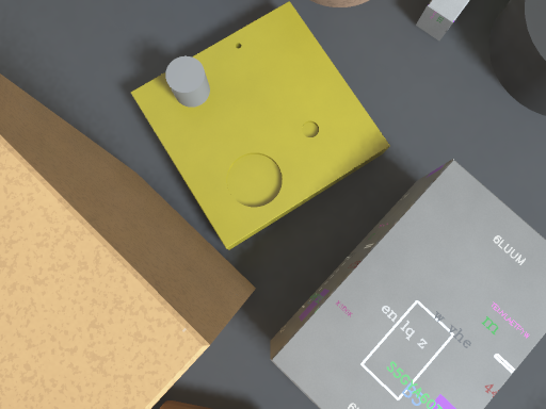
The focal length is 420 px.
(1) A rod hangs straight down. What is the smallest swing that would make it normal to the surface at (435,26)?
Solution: 90 deg
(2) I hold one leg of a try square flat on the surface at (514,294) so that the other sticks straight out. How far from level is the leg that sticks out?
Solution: 90 deg
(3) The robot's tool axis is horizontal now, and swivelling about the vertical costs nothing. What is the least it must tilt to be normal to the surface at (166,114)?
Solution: 90 deg
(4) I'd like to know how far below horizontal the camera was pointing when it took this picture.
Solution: 81 deg
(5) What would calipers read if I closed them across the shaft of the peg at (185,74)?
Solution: 0.026 m
